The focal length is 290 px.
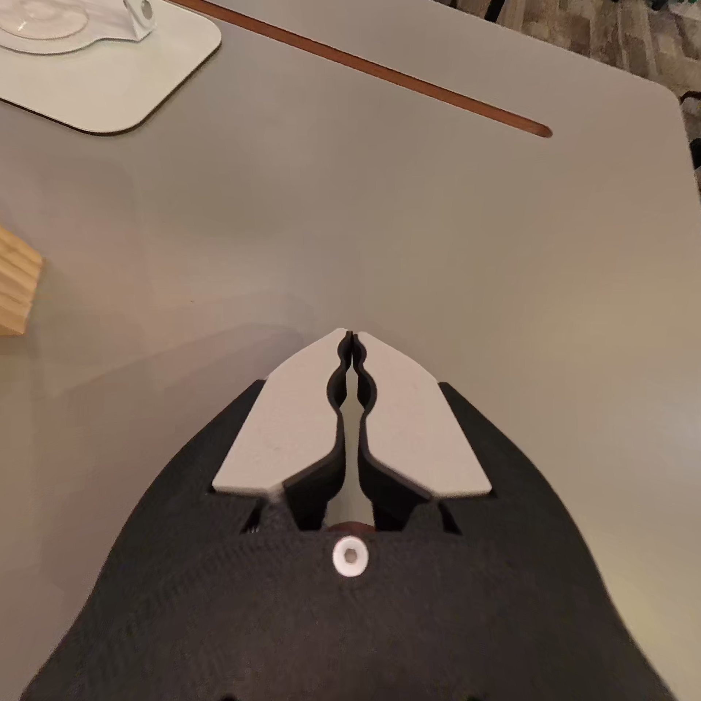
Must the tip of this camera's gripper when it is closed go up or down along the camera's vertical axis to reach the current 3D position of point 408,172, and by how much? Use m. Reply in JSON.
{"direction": "up", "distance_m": 0.139}

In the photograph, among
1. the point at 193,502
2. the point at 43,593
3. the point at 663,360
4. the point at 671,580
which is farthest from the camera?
the point at 663,360

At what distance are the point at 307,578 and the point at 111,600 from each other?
0.032m

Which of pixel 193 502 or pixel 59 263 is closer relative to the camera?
pixel 193 502

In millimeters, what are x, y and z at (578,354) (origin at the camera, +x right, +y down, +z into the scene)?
(157, 3, 203)

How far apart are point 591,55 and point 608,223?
9.672 ft

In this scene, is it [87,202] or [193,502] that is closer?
[193,502]

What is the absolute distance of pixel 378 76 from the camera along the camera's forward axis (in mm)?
279

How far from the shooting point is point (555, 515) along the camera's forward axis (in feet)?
0.199

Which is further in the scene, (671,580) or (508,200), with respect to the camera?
(508,200)

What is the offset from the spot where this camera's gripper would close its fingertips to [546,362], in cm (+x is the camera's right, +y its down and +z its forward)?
(13.1, 1.5, 5.2)

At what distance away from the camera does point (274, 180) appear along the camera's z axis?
0.219 m

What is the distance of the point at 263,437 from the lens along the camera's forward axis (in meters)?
0.076

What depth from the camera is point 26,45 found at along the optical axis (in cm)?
21.8

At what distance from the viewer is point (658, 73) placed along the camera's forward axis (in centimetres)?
205.0

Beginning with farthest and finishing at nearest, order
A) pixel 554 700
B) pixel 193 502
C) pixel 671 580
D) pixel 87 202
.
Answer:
pixel 87 202 > pixel 671 580 > pixel 193 502 > pixel 554 700

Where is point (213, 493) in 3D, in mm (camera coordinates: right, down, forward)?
(-30, 31, 64)

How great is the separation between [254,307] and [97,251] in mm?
101

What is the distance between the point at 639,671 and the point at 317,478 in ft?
0.190

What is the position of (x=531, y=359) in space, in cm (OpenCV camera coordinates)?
(12.1, 0.6, 19.7)

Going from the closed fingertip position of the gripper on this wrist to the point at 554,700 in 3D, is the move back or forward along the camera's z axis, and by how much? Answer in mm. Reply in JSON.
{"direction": "back", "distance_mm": 108}

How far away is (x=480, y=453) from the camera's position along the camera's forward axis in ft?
0.239

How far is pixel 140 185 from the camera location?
0.657 feet

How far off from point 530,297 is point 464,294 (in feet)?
0.167

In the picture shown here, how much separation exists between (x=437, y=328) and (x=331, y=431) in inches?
5.41

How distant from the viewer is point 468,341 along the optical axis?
0.639 feet

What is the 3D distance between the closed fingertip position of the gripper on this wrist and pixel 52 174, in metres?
0.229
